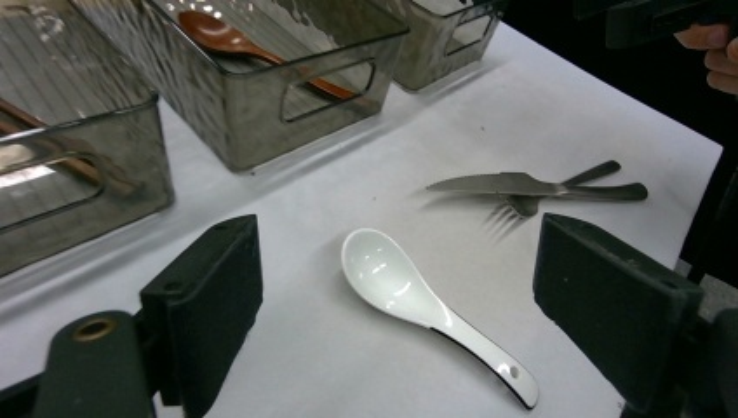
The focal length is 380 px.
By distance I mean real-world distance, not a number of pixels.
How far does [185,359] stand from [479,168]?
0.959 ft

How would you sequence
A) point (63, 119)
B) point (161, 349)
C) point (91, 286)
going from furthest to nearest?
1. point (63, 119)
2. point (91, 286)
3. point (161, 349)

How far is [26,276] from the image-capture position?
18.4cm

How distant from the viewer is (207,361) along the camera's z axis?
0.07 metres

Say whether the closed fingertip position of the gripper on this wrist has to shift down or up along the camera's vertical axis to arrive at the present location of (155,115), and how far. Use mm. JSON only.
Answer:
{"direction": "up", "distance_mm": 52}

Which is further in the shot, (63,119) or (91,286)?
(63,119)

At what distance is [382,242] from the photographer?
0.744ft

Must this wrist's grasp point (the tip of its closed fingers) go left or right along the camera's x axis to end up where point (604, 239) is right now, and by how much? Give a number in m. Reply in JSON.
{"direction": "right", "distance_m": 0.042}

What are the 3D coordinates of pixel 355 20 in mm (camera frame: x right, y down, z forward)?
(-11, -157, 312)

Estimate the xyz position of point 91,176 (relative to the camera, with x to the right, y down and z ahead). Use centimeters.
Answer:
(-16.2, -1.9, 21.9)

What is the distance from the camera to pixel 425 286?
22.4 cm

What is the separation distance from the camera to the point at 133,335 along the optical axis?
0.06 m

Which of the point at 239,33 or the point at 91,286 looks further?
the point at 239,33

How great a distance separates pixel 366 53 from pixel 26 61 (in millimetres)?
247

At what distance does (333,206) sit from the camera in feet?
0.85

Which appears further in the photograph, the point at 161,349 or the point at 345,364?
the point at 345,364

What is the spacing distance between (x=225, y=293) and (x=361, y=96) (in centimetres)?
24.1

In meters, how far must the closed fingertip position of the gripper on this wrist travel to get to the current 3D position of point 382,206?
0.16

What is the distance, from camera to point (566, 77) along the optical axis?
0.48 m

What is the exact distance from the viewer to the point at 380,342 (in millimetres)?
206

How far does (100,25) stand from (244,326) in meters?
0.35

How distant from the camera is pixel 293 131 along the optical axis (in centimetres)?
26.2

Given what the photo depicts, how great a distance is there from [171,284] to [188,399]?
0.02 metres

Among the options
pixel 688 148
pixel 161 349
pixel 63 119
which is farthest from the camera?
pixel 688 148

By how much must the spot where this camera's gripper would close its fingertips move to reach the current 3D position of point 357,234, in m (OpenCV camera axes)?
(-0.016, 0.007, 0.106)

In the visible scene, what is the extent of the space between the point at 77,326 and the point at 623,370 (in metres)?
0.10

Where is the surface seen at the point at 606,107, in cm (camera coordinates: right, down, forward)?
(28.7, -12.3, 45.2)
